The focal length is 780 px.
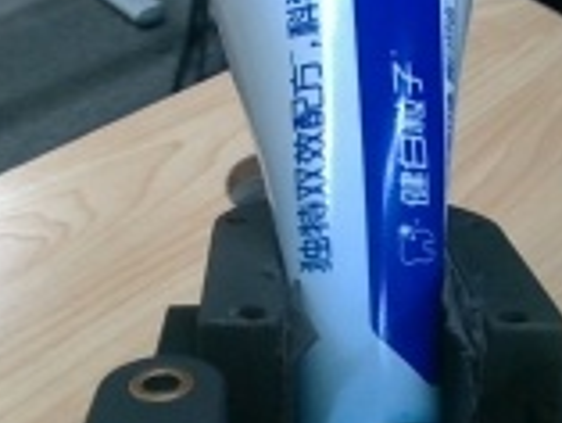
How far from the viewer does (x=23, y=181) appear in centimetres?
35.7

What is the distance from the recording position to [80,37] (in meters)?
1.507

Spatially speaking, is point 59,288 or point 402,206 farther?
point 59,288

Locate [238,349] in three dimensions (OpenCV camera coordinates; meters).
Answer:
(-0.004, 0.014, 0.080)

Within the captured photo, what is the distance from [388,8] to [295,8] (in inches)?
0.40

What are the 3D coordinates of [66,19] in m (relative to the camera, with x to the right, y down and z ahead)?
(-0.411, -0.365, 1.541)

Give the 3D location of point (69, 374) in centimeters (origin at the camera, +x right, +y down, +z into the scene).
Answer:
(-7.8, 6.1, 28.6)

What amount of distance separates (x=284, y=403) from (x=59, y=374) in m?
0.224

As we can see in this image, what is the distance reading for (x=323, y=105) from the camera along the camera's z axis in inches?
3.46

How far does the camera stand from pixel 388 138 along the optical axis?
88mm

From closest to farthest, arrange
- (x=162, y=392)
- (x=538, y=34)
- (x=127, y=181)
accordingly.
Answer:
1. (x=162, y=392)
2. (x=127, y=181)
3. (x=538, y=34)

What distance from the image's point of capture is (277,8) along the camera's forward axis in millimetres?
88

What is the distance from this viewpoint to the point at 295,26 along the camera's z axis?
8.8 cm

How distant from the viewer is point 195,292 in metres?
0.317

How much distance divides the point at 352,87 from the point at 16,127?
4.310 ft

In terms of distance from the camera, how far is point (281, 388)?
8.1cm

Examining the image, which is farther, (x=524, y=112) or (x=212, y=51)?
(x=212, y=51)

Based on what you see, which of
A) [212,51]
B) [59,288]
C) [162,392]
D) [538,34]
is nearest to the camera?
[162,392]

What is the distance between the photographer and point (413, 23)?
87mm

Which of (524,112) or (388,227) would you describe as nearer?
(388,227)

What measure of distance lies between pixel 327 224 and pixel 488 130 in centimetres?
33.9

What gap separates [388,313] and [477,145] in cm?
32.8

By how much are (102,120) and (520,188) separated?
1.058m
